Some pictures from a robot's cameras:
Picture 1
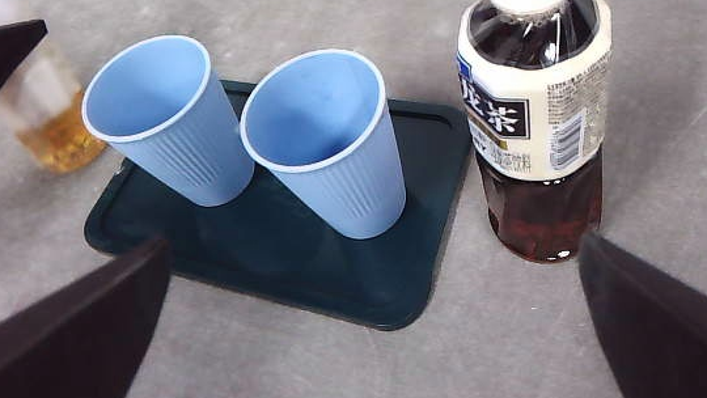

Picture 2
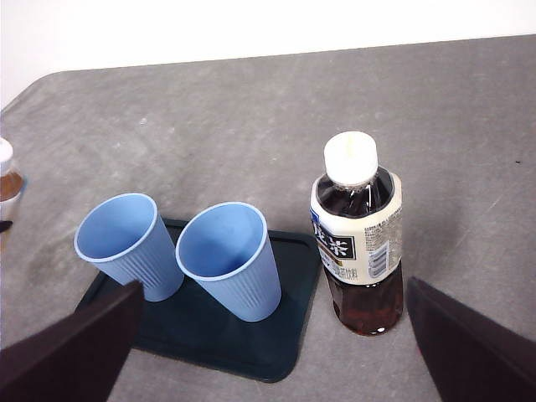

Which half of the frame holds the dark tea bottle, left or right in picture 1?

right

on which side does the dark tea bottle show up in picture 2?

right

